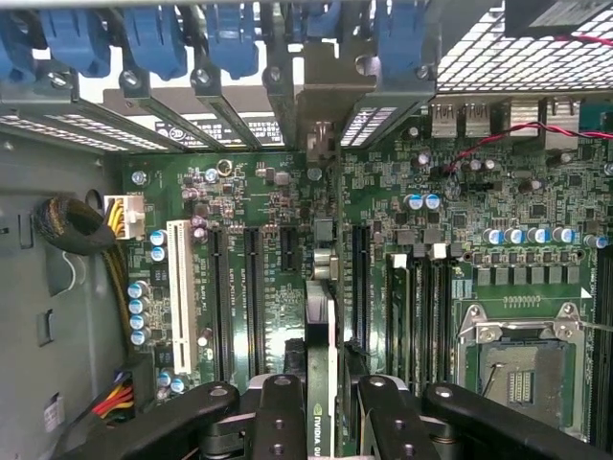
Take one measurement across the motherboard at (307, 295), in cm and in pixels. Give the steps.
Physical size ≈ 27.2 cm
Edge pixels: (130, 305), (596, 279)
Apparent size = sqrt((596 - 130)^2 + (305 - 279)^2) = 467 px
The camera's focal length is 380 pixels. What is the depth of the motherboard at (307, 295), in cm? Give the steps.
Depth = focal length * physical size / apparent size = 380 * 27.2 / 467 = 22.1 cm
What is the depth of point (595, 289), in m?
0.220
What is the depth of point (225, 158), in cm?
21.5
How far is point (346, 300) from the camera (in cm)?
21.8
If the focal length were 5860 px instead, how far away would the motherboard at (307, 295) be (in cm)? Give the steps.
Depth = focal length * physical size / apparent size = 5860 * 27.2 / 467 = 341.3 cm
